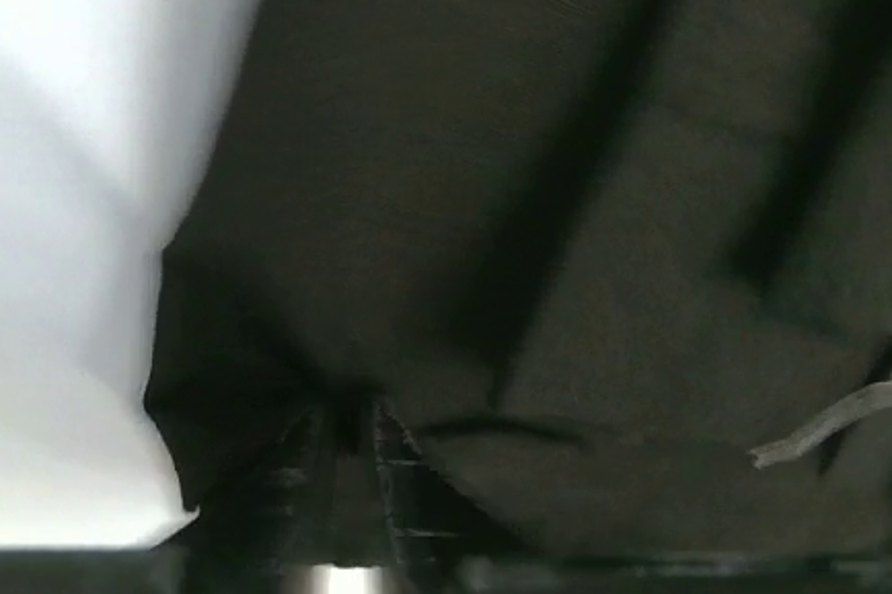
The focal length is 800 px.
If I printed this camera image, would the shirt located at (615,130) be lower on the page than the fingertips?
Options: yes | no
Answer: no
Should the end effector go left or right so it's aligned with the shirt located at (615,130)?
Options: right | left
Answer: right
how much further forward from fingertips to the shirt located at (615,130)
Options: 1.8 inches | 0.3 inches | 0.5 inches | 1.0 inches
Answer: 1.0 inches
